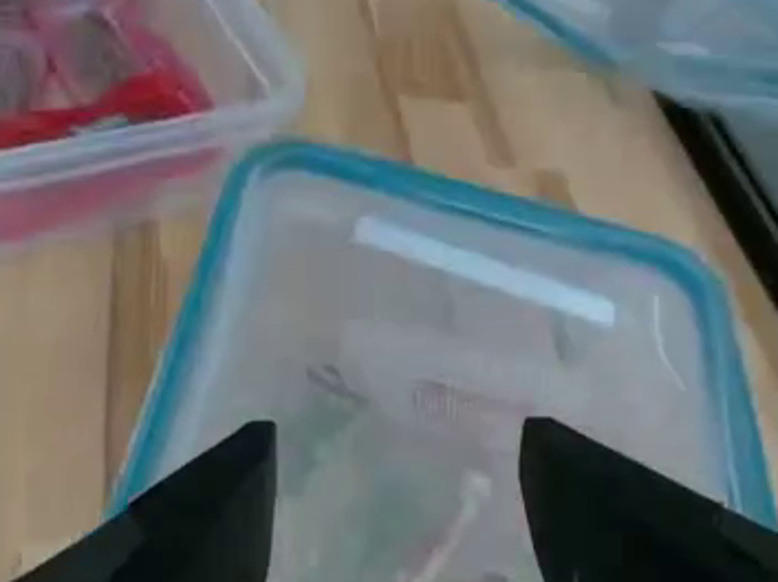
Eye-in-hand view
**Lateral shift needed to align the end effector with the lid at pixel x=415, y=307?**
2.5 centimetres to the right

**Distance from the jaw tips to the lid at pixel x=415, y=307 along the approach axis?**
19.9 centimetres

